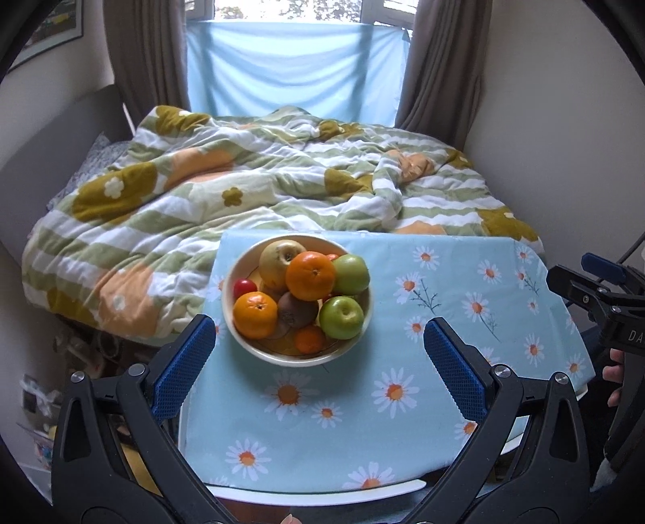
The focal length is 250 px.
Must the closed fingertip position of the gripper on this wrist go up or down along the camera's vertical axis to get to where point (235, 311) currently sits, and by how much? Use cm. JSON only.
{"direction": "down", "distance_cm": 4.2}

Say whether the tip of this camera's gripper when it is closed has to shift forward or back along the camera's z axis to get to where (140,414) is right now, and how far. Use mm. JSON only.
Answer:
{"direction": "back", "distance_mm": 88}

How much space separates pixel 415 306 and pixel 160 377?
35.5 cm

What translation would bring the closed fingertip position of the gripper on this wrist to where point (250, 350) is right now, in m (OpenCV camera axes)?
(-0.080, 0.085, 0.129)

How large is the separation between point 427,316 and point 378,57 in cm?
147.2

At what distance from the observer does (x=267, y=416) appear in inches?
9.37

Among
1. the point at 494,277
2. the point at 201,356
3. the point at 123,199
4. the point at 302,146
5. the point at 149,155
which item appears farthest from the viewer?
the point at 302,146

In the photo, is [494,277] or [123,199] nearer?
[494,277]

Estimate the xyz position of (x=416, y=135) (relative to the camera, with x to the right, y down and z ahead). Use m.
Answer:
(0.531, -0.616, 1.216)

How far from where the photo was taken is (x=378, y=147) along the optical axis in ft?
3.32

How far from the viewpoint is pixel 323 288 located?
0.28 meters

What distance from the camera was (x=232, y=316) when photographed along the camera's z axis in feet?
0.92

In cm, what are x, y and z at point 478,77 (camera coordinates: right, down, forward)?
(89.7, -96.1, 95.9)

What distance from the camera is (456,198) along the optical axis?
860 millimetres

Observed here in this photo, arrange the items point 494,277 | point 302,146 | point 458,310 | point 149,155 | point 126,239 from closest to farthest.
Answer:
point 458,310 < point 494,277 < point 126,239 < point 149,155 < point 302,146

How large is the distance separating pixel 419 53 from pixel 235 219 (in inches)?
50.32

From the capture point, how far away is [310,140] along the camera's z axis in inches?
41.85

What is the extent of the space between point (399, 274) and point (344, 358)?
0.550ft

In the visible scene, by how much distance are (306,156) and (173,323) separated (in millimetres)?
693

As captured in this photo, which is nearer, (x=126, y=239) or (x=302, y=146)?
(x=126, y=239)

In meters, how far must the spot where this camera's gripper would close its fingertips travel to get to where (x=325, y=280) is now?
0.15

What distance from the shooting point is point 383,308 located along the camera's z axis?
0.35 m

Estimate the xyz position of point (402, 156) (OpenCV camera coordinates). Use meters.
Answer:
(0.334, -0.365, 0.933)

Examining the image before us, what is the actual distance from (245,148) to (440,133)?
1205mm

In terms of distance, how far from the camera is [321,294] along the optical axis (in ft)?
0.91

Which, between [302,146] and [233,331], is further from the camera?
[302,146]

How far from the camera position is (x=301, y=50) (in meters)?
1.09
